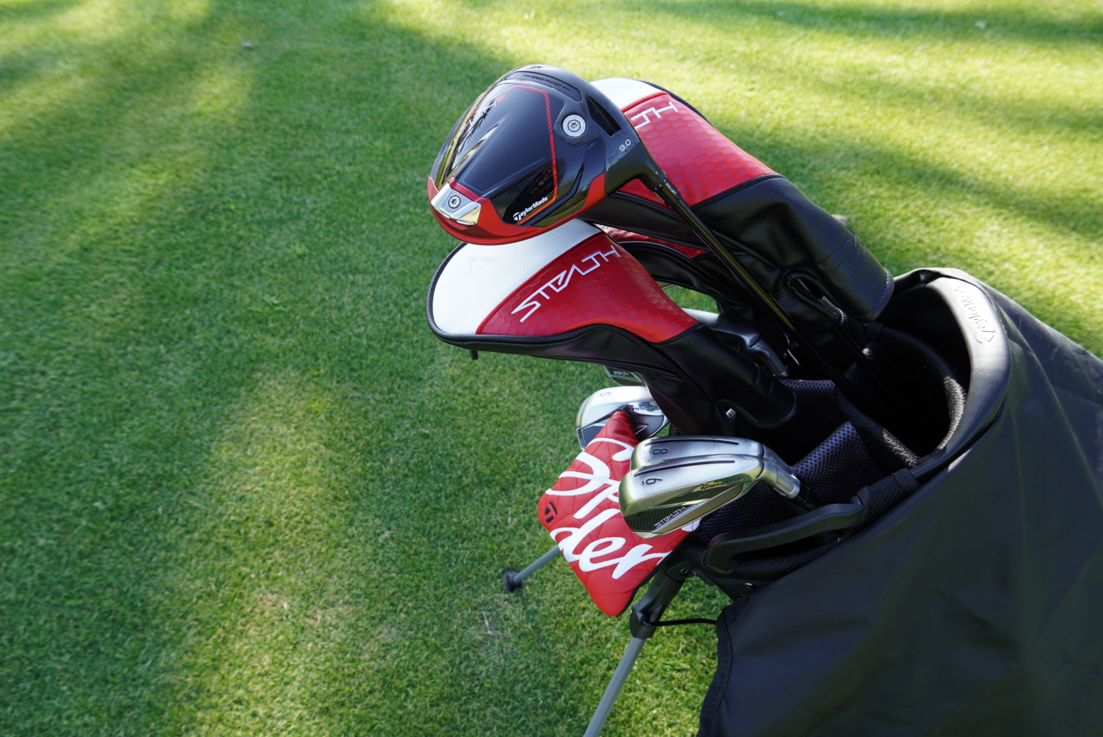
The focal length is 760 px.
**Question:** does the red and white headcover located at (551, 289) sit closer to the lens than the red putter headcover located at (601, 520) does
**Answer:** yes

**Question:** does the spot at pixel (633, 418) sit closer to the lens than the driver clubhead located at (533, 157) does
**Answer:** no

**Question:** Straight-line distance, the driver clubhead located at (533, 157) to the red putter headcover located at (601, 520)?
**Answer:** approximately 24.4 cm

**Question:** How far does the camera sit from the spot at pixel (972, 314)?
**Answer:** approximately 41.6 cm

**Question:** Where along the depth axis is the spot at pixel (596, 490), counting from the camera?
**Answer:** approximately 49.4 cm

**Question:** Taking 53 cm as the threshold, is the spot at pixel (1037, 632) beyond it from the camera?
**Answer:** no

